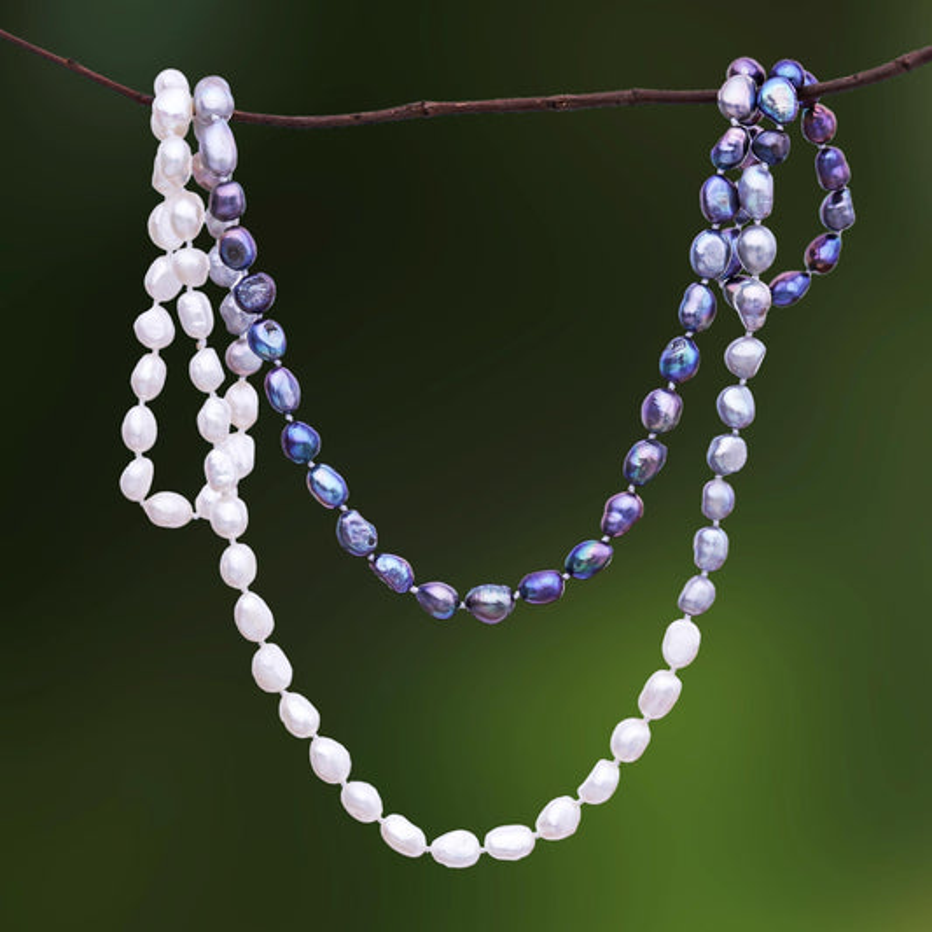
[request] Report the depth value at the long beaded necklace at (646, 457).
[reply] 19.8 inches
